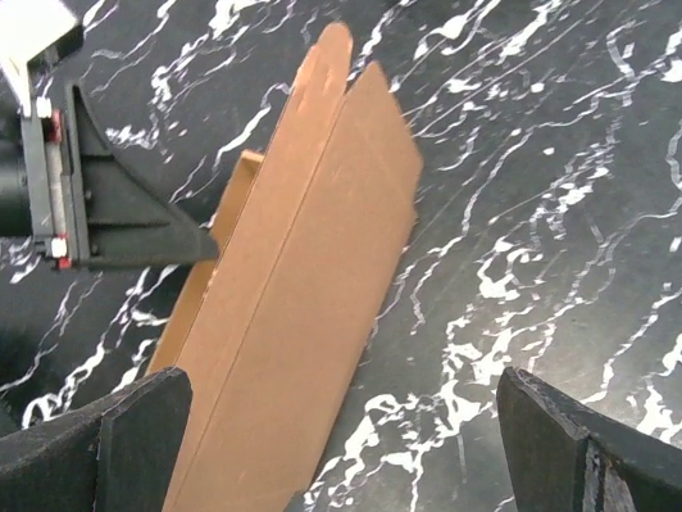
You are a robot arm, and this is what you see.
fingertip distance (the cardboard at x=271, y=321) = 11.2cm.
